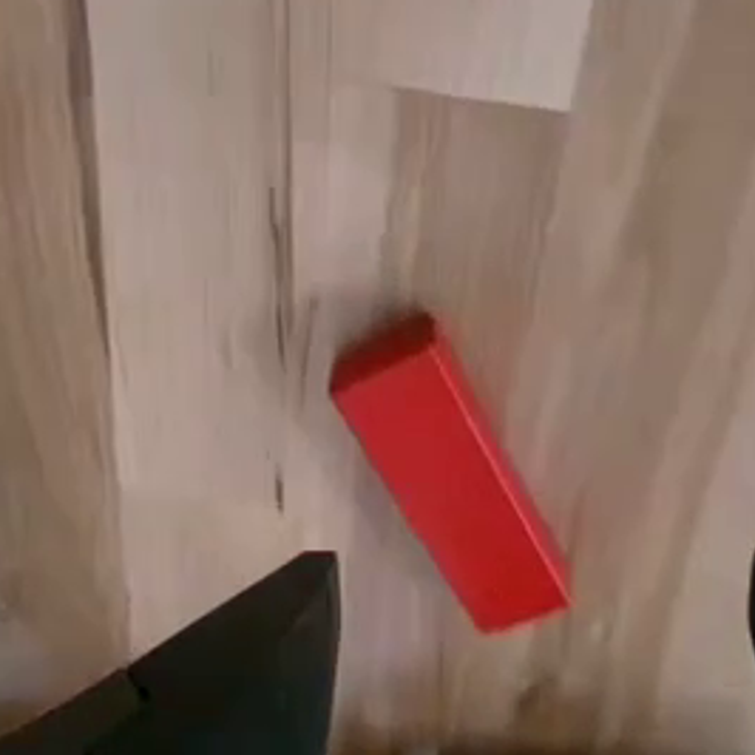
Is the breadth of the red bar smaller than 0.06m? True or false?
true
